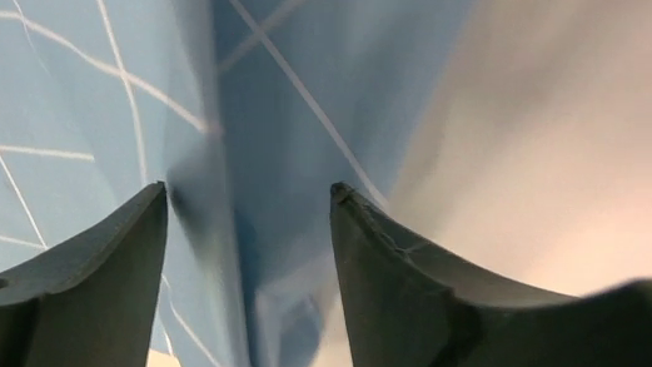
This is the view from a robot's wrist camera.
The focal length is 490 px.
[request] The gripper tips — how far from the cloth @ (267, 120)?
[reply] 40mm
